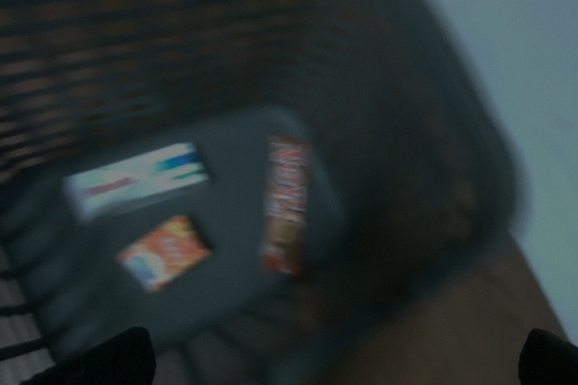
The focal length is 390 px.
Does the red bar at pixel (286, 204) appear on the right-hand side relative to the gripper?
no
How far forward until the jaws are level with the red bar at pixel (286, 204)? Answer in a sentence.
Along the tool axis, the red bar at pixel (286, 204) sits beyond the tool tip by 36.4cm.
